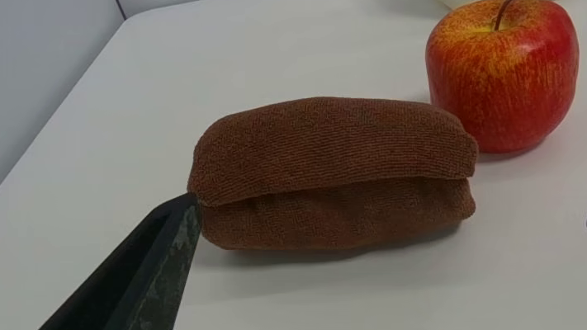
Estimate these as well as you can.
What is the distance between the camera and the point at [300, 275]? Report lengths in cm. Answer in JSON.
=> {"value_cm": 25.0}
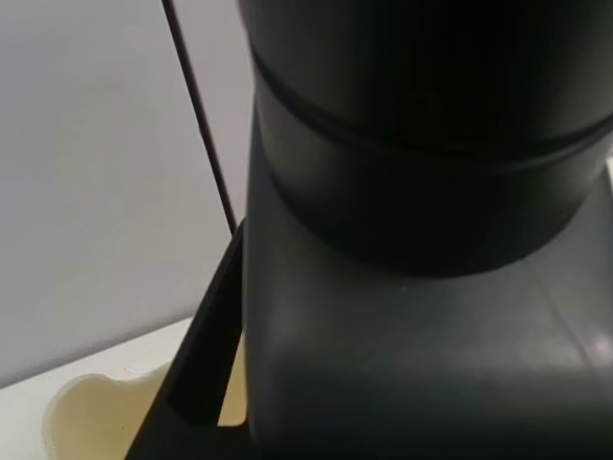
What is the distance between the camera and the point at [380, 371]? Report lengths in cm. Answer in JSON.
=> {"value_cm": 6.7}
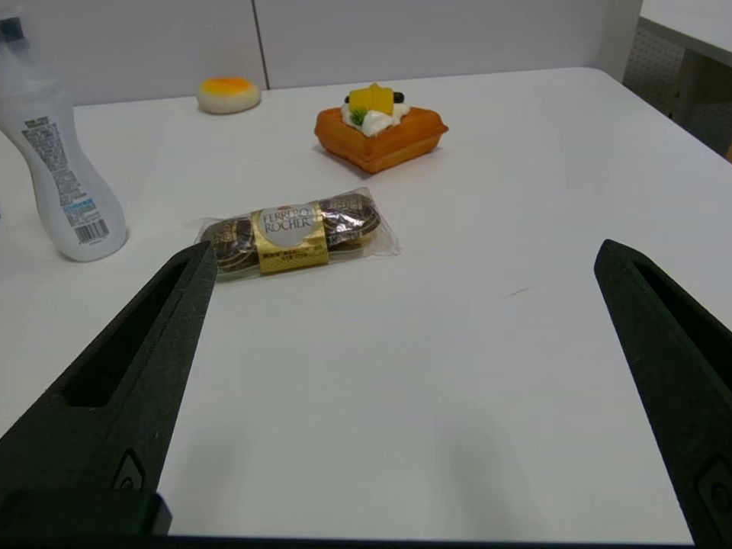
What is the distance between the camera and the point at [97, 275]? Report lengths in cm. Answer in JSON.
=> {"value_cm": 32.6}
